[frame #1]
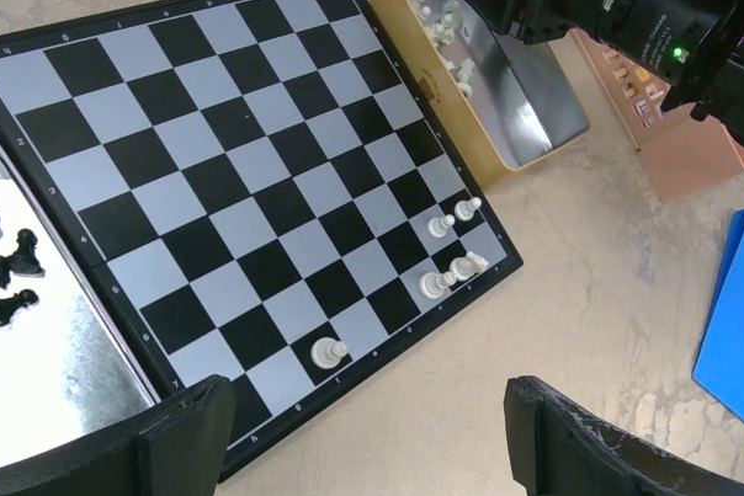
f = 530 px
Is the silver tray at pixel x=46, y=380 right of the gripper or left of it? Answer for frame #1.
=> Left.
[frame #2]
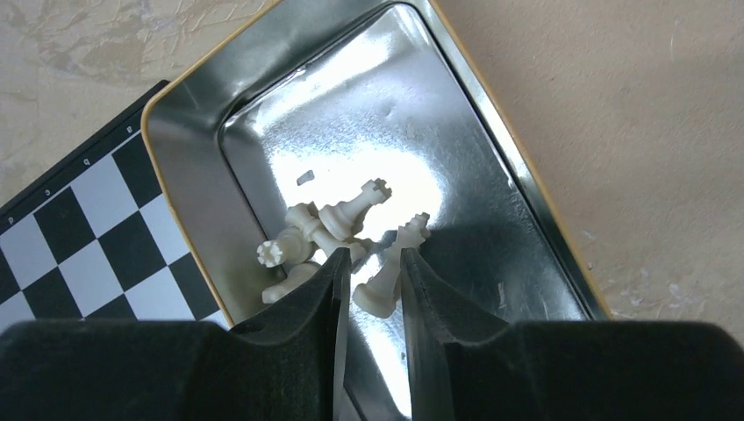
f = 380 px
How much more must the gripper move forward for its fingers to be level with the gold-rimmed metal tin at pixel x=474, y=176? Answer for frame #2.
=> 3.2cm.
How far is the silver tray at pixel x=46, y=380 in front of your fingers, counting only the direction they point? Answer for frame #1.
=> 7.7cm.
